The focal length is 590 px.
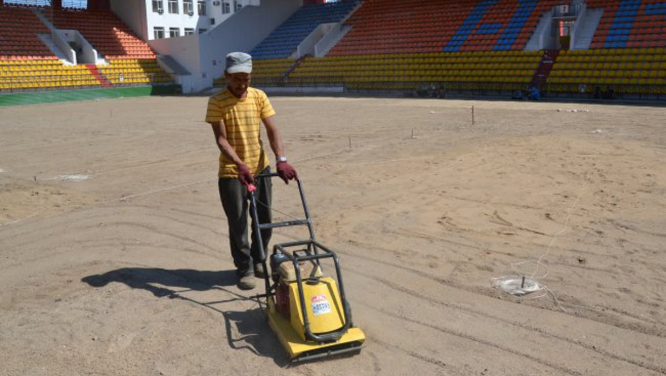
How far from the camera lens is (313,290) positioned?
387 centimetres

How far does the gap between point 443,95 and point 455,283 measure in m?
22.0

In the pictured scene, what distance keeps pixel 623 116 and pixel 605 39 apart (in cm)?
1076

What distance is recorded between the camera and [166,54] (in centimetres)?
3706

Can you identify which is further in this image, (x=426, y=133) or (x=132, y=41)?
(x=132, y=41)

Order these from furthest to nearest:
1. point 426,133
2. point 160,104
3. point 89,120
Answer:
point 160,104
point 89,120
point 426,133

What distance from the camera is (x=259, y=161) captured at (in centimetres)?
503

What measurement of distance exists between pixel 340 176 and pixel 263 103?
4552 mm

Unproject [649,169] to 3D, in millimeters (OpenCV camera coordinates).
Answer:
(4798, -282, 8914)

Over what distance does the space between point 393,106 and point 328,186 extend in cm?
1370

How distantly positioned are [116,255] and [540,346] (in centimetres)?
415

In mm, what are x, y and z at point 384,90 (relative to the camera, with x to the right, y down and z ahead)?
(2598, -4958, 29719)

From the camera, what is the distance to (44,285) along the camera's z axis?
5.18m

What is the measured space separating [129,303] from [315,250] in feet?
5.58

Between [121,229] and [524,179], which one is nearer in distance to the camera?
[121,229]

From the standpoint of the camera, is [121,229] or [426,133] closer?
[121,229]

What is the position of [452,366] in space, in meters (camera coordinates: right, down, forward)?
(0.75, 1.12, 3.69)

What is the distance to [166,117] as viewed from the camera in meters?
19.7

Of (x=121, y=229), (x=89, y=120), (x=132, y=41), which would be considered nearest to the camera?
(x=121, y=229)

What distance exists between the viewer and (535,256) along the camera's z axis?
5.57 m

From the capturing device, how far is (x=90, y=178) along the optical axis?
32.3ft

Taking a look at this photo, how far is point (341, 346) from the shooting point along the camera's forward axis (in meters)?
3.81

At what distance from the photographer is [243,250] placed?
503cm
